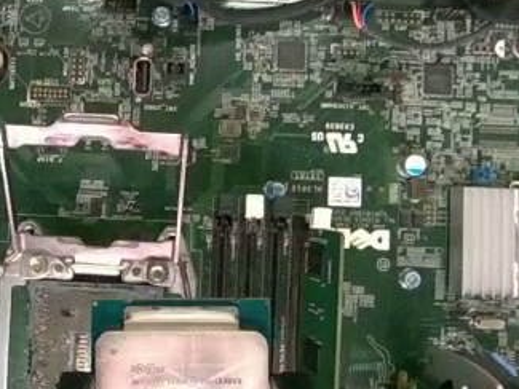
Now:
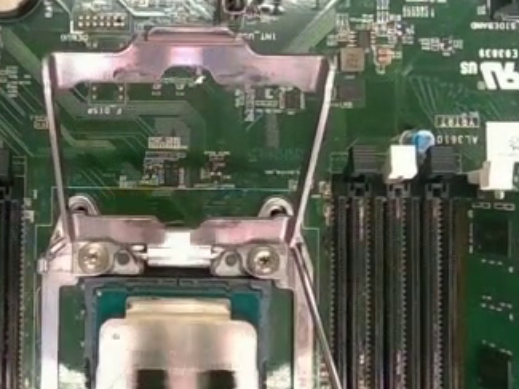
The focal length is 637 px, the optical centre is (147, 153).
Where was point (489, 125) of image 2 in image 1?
[330, 179]
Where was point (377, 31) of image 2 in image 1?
[252, 107]
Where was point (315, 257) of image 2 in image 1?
[198, 271]
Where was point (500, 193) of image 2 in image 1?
[320, 231]
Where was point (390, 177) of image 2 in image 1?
[246, 217]
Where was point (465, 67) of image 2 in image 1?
[315, 136]
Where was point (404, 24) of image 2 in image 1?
[272, 103]
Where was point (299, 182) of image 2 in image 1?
[187, 216]
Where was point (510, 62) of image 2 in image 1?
[348, 133]
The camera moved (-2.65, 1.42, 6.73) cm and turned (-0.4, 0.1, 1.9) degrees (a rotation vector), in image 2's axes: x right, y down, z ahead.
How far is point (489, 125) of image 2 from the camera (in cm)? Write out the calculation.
Same point in image 1: (330, 179)
Lens distortion: small
Corrected for the turn = (330, 179) rotated by (0.4, -0.1, -1.9) degrees = (329, 168)
Shift in x = 329 − 489 = -160 px
Pixels from centre = 329 − 147 = 182 px
Depth = (focal length × move right − pixels from centre × move ahead) / shift = (637 × (-2.65) − 182 × 6.73) / (-160) = (-1688.05 − 1224.86) / (-160) = -2912.91 / (-160) = 18.2 cm
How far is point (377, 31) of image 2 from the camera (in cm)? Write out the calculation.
Same point in image 1: (252, 107)
Lens distortion: small
Corrected for the turn = (252, 107) rotated by (0.4, -0.1, -1.9) degrees = (249, 99)
Shift in x = 249 − 377 = -128 px
Pixels from centre = 249 − 147 = 102 px
Depth = (focal length × move right − pixels from centre × move ahead) / shift = (637 × (-2.65) − 102 × 6.73) / (-128) = (-1688.05 − 686.46) / (-128) = -2374.51 / (-128) = 18.6 cm
